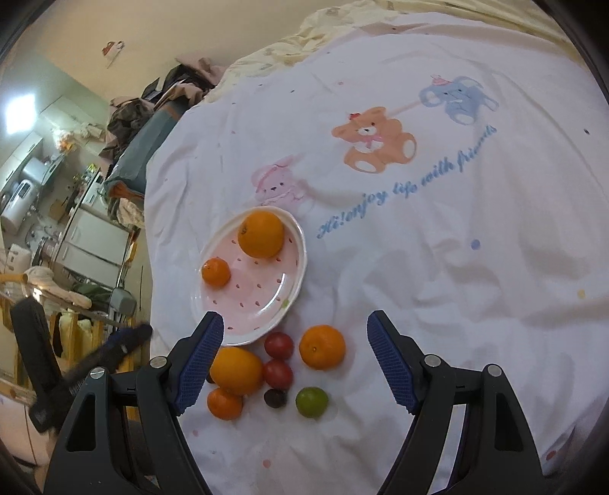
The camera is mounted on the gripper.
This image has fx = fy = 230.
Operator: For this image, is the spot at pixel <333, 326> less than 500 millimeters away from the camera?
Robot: Yes
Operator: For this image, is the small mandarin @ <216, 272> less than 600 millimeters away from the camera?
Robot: Yes
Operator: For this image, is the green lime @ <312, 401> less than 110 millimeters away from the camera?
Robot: No
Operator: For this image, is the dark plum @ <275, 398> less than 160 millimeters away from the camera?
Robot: No
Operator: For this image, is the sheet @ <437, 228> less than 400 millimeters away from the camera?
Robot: Yes
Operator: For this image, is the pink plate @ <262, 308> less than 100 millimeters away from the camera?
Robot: No
